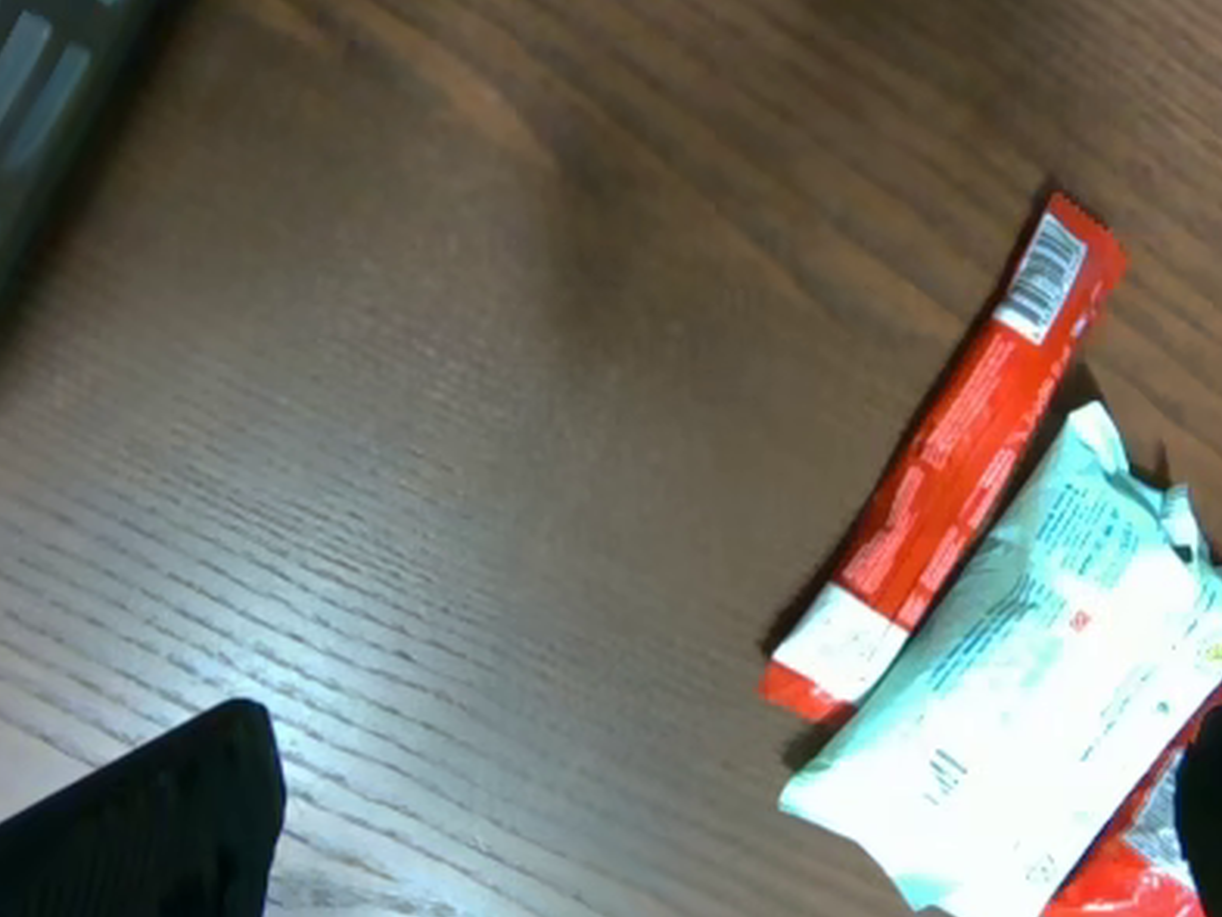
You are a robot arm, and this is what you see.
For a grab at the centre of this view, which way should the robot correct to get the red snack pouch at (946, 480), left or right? Right
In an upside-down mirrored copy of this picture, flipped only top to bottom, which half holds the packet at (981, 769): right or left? Right
